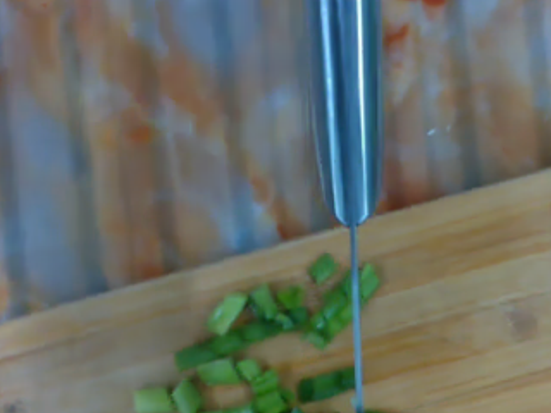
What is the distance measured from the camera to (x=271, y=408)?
0.381 metres

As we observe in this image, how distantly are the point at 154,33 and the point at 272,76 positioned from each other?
0.066 m

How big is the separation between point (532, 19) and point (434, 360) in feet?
0.592

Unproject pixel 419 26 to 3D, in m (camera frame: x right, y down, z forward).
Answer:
(0.074, -0.093, 0.399)

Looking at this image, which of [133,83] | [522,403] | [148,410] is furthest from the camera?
[133,83]

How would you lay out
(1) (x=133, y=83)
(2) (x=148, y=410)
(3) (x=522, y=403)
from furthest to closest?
(1) (x=133, y=83) → (2) (x=148, y=410) → (3) (x=522, y=403)

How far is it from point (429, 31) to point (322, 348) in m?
0.171

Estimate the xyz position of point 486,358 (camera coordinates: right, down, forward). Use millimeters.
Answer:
(104, 75, 373)

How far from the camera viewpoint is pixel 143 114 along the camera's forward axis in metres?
0.419

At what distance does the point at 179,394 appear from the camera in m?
0.389

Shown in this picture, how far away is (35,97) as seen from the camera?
428 mm

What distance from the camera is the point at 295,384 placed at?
0.385 m

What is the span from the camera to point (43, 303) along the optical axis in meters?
0.424

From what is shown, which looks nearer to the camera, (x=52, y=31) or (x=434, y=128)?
(x=434, y=128)

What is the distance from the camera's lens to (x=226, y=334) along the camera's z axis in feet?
1.281

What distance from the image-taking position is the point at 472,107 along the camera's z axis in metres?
0.393

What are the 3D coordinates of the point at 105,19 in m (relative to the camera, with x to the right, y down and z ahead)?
(-0.087, -0.097, 0.424)

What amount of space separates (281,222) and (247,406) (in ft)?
0.310

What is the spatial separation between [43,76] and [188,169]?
0.296 feet

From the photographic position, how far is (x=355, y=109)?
161 millimetres

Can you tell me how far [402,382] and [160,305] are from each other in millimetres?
127

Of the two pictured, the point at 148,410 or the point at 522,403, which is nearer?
the point at 522,403
